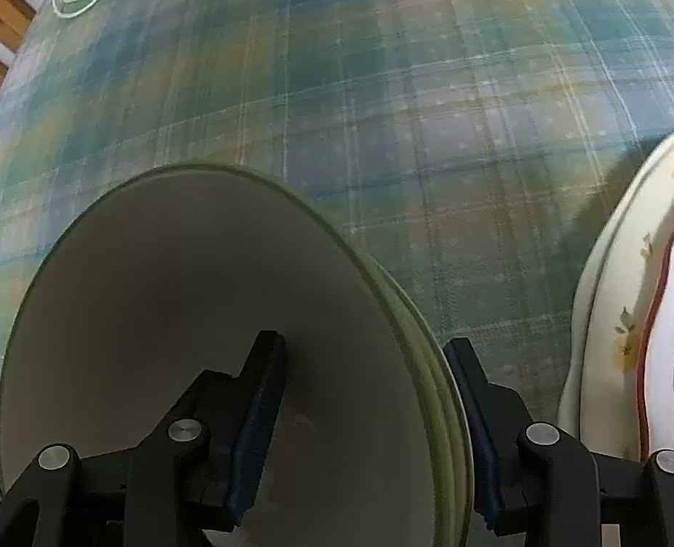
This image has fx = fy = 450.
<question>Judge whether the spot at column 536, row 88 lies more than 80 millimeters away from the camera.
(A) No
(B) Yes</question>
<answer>(B)</answer>
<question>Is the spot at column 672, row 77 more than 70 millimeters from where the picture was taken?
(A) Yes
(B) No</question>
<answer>(A)</answer>
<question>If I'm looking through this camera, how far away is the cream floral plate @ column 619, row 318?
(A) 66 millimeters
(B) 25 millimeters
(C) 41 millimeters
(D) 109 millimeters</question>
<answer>(D)</answer>
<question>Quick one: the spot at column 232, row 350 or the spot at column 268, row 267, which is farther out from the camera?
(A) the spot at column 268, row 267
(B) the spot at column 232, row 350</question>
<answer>(B)</answer>
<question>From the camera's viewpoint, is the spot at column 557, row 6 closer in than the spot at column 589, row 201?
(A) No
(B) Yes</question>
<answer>(A)</answer>
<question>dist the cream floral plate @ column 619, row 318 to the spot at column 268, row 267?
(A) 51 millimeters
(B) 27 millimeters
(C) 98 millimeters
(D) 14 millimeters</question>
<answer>(C)</answer>
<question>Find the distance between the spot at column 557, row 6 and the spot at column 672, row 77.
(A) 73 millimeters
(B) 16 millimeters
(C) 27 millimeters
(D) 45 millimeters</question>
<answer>(A)</answer>
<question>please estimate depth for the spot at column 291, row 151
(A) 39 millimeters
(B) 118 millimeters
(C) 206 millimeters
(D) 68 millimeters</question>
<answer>(C)</answer>
